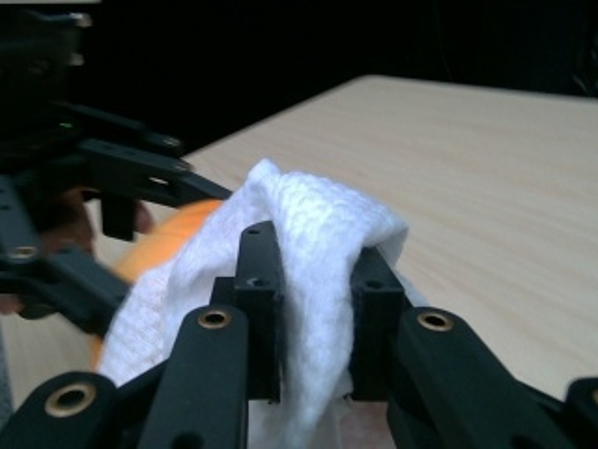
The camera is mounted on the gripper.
- Which is nearer to the camera, would you say: the surface at (x=6, y=141) or the folded white wipe at pixel (x=303, y=225)?
[a] the surface at (x=6, y=141)
[b] the folded white wipe at pixel (x=303, y=225)
- [b]
- What distance is the surface at (x=511, y=259) from the camera at?
[a] 0.767 m
[b] 0.471 m
[c] 1.250 m
[d] 0.289 m
- [d]
- Can you tell me which is farther away, the surface at (x=337, y=260) or the surface at (x=438, y=292)?
[a] the surface at (x=337, y=260)
[b] the surface at (x=438, y=292)
- [b]
- Quick check: how far is the folded white wipe at pixel (x=303, y=225) from the surface at (x=288, y=249)?
- 0.006 m
- Checking: how far is the surface at (x=438, y=292) from the surface at (x=6, y=141)?
[a] 0.042 m
[b] 0.252 m
[c] 0.077 m
[d] 0.139 m
- [b]
